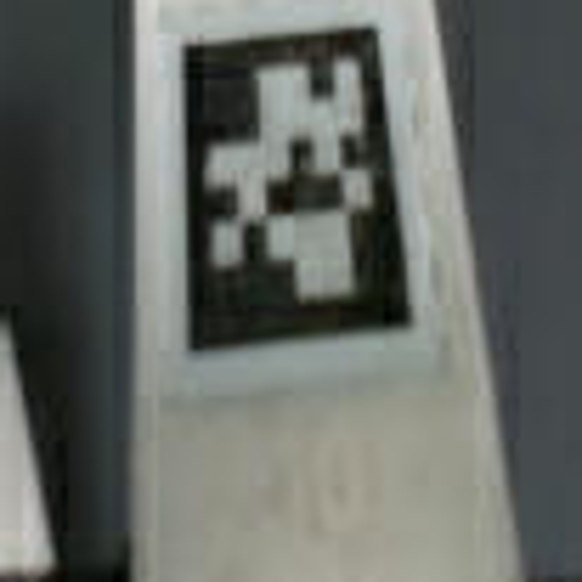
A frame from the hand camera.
Prompt: does the camera sit more than 10 cm from point column 522, row 48
A. No B. Yes
Response: B

Prompt: Estimate the distance between the camera and point column 115, row 370.
A. 25.3 cm B. 18.0 cm C. 50.2 cm D. 35.6 cm
Response: B

Prompt: Guess how far point column 64, row 432 is from the lens.
A. 1.8 cm B. 8.4 cm C. 3.9 cm D. 18.2 cm
Response: D

Prompt: Point column 567, row 341: more than 32 cm from the lens or not?
A. Yes B. No
Response: B

Prompt: distance camera point column 42, row 392
A. 3.8 cm B. 18.1 cm C. 8.3 cm
Response: B

Prompt: Let me know the depth of point column 14, row 104.
A. 4.5 cm B. 33.3 cm C. 17.0 cm D. 8.7 cm
Response: C

Prompt: I'd like the distance from the camera to point column 81, row 426.
A. 32.0 cm B. 18.2 cm C. 56.1 cm
Response: B

Prompt: dist point column 522, row 48 to point column 115, row 370?
A. 6.0 cm B. 8.7 cm C. 4.2 cm
Response: B

